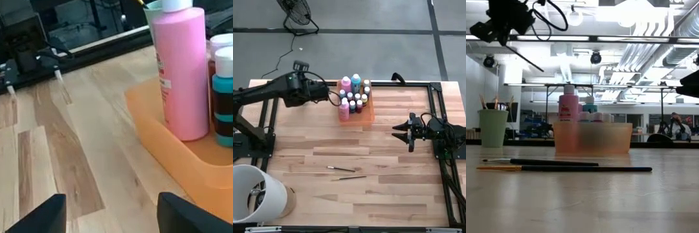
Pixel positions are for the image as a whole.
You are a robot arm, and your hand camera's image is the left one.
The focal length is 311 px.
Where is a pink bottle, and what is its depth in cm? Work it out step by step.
Location: (180, 66)
Edge pixels: (158, 62), (206, 59)
Apparent span = √((206 - 158)² + (62 - 59)²) = 48 px
True span ≈ 4.7 cm
Distance = focal length · true span / apparent span = 311 · 4.7 / 48 = 30.5 cm
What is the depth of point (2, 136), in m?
0.499
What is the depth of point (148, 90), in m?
0.362
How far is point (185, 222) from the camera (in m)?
0.082
